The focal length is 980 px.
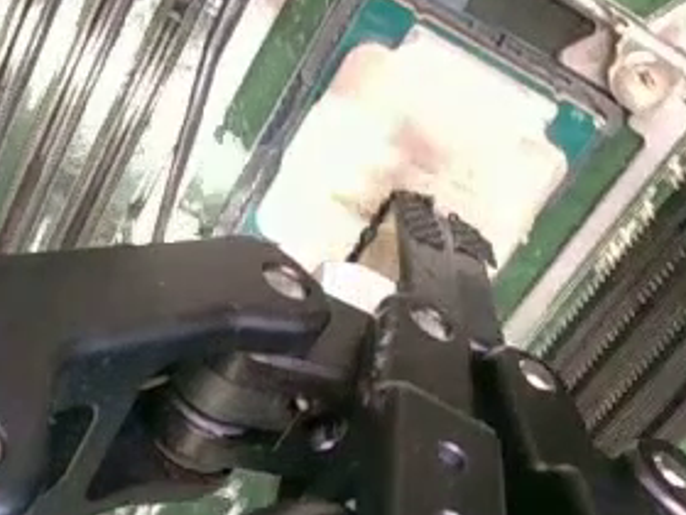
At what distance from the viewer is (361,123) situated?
16.1cm

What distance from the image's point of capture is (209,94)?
0.164m

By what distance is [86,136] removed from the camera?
0.167m

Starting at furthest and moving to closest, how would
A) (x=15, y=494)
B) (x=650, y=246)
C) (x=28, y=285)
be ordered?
(x=650, y=246) → (x=28, y=285) → (x=15, y=494)

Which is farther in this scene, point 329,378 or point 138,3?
point 138,3

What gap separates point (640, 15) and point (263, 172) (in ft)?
0.222

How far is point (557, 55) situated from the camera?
16.2cm

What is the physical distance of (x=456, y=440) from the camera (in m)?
0.093

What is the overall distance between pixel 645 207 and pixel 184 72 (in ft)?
0.278

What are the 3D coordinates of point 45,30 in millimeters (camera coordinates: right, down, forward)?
(-47, -36, 158)

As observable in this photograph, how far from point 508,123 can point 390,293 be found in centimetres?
4.3

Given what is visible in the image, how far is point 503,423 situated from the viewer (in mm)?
113

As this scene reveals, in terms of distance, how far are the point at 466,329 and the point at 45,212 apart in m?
0.086

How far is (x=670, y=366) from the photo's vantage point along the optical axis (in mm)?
193

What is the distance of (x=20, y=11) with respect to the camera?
15.6 centimetres

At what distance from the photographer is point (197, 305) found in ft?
0.327

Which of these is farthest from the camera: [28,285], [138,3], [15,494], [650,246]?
[650,246]

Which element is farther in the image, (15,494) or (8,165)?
(8,165)

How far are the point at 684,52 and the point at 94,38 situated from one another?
0.317ft

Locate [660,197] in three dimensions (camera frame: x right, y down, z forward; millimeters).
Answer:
(57, -11, 176)

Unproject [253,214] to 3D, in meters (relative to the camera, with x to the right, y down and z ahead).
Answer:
(-0.016, -0.007, 0.174)

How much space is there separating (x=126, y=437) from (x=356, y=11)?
0.266ft

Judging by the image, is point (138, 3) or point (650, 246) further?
point (650, 246)
